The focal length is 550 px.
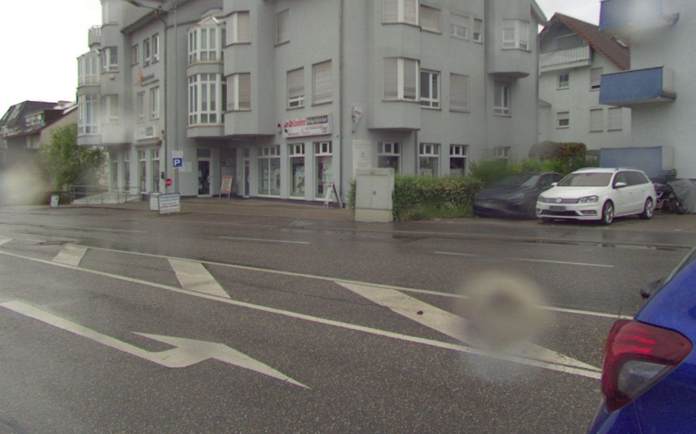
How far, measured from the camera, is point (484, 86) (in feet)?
88.4

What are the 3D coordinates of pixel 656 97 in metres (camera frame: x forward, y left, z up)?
(18.78, -10.45, 3.97)

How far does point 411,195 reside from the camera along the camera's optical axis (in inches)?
663

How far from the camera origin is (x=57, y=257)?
35.3ft

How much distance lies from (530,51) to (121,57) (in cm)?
2312

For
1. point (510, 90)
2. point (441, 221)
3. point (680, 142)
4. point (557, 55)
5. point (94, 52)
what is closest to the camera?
point (441, 221)

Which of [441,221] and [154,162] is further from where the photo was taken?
[154,162]

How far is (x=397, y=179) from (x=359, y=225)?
70.1 inches

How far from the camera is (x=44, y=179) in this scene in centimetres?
4696

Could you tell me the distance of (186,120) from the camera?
28.2m

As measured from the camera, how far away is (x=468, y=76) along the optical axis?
26.2 m

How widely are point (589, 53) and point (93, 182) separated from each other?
36.3 m

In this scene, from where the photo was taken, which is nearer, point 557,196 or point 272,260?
point 272,260

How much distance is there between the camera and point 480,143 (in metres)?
27.0

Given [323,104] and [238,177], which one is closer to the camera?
[323,104]

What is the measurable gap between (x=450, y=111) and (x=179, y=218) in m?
13.0

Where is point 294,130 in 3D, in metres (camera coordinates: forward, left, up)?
(24.13, 2.38, 3.72)

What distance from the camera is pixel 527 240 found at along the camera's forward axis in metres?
12.1

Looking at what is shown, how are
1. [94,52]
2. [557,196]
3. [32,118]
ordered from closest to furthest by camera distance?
[557,196] < [94,52] < [32,118]

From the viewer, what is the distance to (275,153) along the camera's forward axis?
25846 millimetres

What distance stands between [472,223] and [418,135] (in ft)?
32.0

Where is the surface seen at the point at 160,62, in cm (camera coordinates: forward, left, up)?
(2812, 979, 783)

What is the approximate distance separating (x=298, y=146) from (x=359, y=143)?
3.61 m
